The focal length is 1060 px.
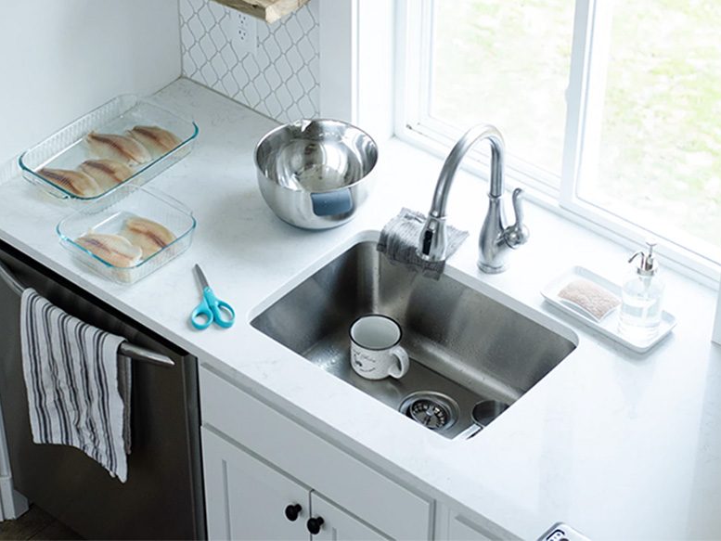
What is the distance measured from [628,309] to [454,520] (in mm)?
530

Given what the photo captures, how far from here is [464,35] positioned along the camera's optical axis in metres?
2.67

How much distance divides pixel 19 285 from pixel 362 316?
0.74 meters

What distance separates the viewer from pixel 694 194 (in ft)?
9.27

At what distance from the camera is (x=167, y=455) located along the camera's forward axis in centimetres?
226

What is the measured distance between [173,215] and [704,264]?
1120mm

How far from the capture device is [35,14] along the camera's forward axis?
227 cm

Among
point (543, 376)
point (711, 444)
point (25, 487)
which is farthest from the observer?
point (25, 487)

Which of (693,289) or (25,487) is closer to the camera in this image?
(693,289)

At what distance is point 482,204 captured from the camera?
7.72ft

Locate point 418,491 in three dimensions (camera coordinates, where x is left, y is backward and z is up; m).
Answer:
(-0.10, -1.83, -0.38)

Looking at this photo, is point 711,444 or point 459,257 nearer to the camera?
point 711,444

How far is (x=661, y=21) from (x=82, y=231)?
4.88 feet

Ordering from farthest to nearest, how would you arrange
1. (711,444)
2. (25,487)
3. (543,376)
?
(25,487), (543,376), (711,444)

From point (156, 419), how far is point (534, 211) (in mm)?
930

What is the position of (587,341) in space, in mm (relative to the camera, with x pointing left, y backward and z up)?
(-432, -2021, -136)

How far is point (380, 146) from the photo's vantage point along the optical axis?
2539 millimetres

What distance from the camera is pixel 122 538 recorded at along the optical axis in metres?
2.55

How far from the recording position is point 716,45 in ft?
8.67

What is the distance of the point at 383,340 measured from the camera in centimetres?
232

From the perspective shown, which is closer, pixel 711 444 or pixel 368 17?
pixel 711 444

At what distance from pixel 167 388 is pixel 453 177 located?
729 mm

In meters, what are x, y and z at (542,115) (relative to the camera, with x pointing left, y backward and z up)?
(-0.48, -2.78, 0.40)
